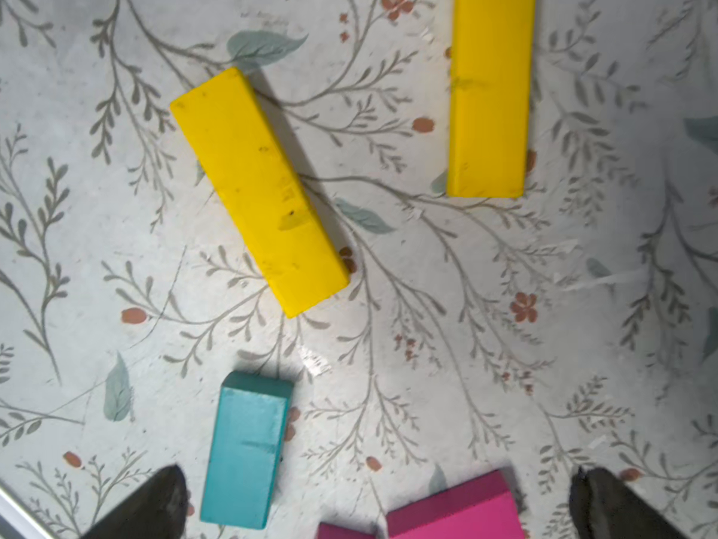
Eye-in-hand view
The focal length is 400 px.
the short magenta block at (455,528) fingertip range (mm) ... 117
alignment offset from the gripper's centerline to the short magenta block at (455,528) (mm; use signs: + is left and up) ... [-29, -100]
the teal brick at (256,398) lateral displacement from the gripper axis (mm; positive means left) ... 58
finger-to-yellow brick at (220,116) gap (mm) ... 135
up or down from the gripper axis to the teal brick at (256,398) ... down
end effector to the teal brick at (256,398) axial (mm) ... 66
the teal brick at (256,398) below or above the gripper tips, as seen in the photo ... above
